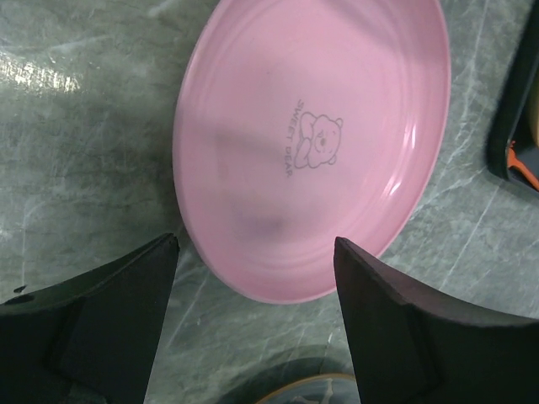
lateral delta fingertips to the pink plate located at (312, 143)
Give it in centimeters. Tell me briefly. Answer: Should be 3.2 centimetres right.
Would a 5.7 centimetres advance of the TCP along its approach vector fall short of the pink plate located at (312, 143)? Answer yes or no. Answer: yes
